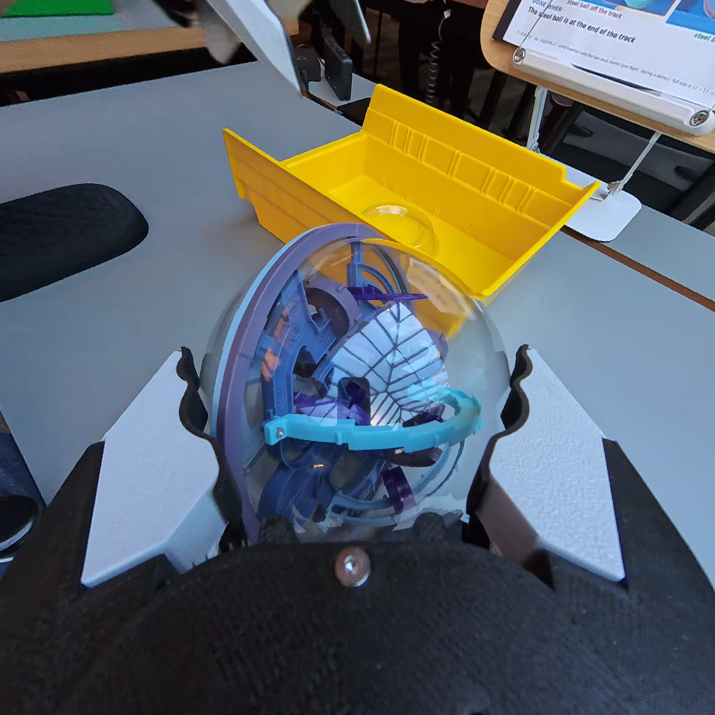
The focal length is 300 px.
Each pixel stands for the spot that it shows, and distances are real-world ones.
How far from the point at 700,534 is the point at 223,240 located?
49.4cm

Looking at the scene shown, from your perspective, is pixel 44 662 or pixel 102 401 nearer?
pixel 44 662

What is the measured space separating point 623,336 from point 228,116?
658mm

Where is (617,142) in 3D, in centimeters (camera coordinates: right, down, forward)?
(82.8, -68.3, 95.3)

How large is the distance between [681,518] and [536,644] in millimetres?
290

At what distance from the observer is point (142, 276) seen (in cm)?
30.4

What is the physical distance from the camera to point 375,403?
0.117 meters

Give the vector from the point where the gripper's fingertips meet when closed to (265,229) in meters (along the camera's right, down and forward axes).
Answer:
(-0.107, -0.139, 0.203)

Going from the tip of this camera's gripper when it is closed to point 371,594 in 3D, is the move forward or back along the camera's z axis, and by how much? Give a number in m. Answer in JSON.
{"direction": "back", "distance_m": 0.106}

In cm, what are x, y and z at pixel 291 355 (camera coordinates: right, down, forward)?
(-2.6, -0.1, 11.5)

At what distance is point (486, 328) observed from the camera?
13.8 cm

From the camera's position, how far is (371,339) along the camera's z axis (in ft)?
0.403

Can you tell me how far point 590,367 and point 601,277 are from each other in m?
0.145

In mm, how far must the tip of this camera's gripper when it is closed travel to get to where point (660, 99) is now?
393

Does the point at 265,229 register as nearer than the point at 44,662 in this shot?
No

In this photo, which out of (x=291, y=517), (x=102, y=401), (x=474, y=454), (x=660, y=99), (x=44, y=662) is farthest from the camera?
(x=660, y=99)

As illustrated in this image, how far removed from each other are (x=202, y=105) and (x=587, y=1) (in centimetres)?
55.0

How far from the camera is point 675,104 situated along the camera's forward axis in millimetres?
280

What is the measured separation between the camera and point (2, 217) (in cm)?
30.4

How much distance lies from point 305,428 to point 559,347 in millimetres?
298

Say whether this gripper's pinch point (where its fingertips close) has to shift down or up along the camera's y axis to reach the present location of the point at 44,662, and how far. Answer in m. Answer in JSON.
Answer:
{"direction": "down", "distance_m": 0.057}

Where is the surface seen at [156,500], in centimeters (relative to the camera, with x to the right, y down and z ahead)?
(-4.3, 3.1, 6.4)

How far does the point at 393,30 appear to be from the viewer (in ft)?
9.736

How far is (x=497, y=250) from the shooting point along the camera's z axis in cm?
36.7

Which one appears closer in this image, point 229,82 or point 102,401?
point 102,401

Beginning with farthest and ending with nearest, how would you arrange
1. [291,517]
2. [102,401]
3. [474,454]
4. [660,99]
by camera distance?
[660,99] → [102,401] → [474,454] → [291,517]

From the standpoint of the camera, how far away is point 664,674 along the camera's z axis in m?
0.042
